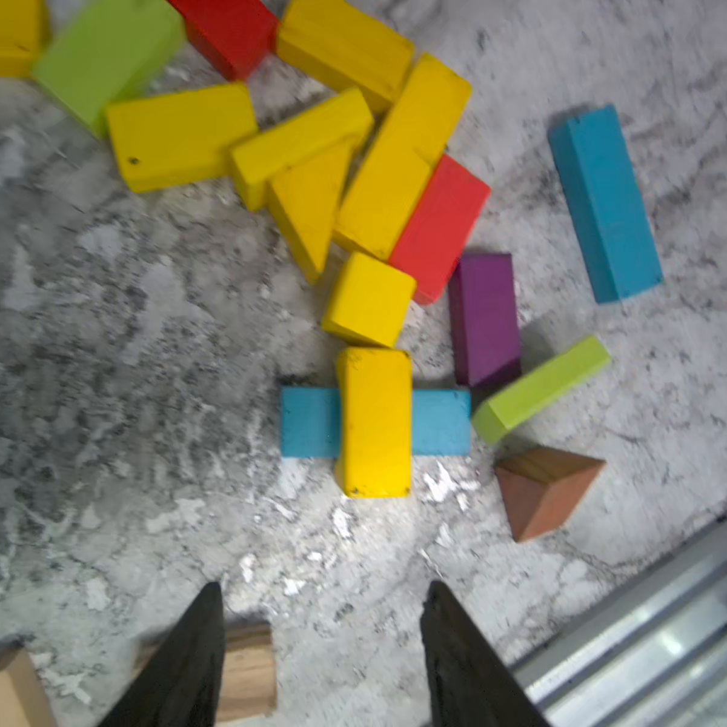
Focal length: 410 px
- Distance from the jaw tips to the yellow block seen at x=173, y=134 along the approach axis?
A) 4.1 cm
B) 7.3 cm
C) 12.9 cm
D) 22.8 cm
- C)
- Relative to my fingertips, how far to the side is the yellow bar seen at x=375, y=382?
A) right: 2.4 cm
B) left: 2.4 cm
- A)
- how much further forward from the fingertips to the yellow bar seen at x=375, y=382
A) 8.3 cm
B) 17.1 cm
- A)
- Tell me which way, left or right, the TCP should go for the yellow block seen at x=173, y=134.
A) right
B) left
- B)
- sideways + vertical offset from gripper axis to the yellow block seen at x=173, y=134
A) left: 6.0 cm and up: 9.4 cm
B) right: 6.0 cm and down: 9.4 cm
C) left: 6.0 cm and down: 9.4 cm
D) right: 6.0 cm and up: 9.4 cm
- A)
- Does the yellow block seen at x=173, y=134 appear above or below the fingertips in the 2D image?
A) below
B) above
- B)
